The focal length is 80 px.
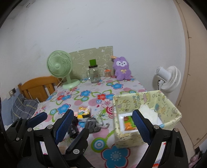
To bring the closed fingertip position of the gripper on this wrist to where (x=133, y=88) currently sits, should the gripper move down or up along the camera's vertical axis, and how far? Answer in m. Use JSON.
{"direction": "up", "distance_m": 0.037}

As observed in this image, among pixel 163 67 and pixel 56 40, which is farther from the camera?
pixel 163 67

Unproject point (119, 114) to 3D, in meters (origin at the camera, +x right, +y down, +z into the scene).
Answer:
(0.065, 0.101, 0.297)

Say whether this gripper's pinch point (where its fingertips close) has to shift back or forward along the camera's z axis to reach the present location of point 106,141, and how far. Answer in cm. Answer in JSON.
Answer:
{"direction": "forward", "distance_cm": 8.6}

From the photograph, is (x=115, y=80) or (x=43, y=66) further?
(x=43, y=66)

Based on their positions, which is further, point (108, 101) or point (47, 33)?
point (47, 33)

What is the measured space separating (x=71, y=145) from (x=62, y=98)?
1.623 feet

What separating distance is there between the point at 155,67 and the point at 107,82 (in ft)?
1.89

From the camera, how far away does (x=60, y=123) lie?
7.6 cm

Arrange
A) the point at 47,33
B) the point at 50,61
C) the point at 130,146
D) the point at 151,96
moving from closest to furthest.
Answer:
the point at 130,146 < the point at 151,96 < the point at 50,61 < the point at 47,33

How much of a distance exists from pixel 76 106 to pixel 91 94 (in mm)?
133

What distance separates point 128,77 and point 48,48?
844 mm

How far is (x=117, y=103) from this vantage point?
0.28m

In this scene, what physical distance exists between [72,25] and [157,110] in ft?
2.90

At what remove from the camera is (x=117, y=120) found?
17.7 centimetres

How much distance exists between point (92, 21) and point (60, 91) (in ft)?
2.23

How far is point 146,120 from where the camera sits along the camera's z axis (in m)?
0.08

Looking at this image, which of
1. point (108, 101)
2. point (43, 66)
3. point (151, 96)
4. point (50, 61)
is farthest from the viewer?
point (43, 66)

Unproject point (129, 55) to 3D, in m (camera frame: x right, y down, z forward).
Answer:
(0.249, -0.311, 0.673)

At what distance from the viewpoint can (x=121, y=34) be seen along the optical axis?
58.6 centimetres

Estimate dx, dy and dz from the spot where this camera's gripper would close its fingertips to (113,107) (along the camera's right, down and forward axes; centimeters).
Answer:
(2.9, 2.0, 9.8)

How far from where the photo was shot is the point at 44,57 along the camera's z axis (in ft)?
2.12

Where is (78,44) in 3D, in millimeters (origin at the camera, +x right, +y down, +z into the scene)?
(-227, -403, 625)

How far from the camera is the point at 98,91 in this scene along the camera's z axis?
515 millimetres

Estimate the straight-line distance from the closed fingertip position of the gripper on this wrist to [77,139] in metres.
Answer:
0.06

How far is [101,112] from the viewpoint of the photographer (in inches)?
13.42

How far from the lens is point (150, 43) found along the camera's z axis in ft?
1.97
